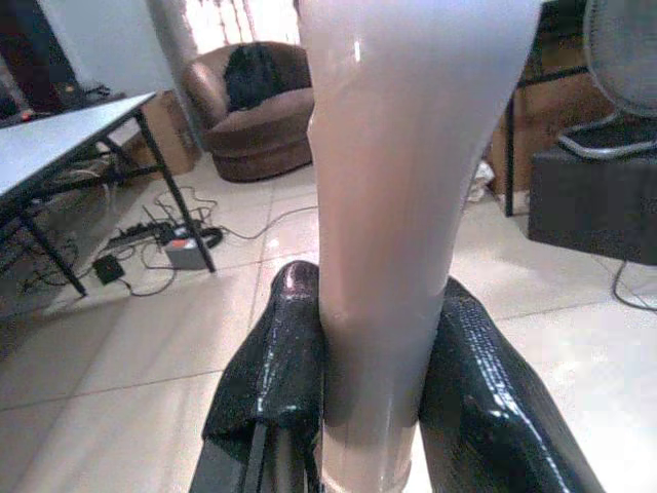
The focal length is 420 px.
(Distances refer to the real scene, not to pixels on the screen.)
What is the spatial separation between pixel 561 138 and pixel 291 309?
1.262 m

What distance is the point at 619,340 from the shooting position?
3.007ft

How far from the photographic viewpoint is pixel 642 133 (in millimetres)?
1038

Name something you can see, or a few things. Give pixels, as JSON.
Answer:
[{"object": "broom handle", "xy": [396, 205]}]

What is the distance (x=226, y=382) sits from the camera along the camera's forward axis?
0.069 meters

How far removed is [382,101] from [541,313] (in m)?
1.095

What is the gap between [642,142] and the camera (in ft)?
3.259

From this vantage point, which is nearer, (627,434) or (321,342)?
(321,342)

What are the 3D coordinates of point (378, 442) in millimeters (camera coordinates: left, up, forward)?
(-9, -39, 83)

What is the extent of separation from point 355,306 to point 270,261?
1.445 m

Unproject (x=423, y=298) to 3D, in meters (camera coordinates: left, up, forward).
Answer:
(-0.014, -0.008, 0.063)

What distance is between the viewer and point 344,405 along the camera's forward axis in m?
0.074

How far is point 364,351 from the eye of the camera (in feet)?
0.221

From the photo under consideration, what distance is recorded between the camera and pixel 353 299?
0.209ft

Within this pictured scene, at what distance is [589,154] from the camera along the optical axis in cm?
101.9

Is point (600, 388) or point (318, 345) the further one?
point (600, 388)

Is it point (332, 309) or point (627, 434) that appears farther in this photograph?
point (627, 434)
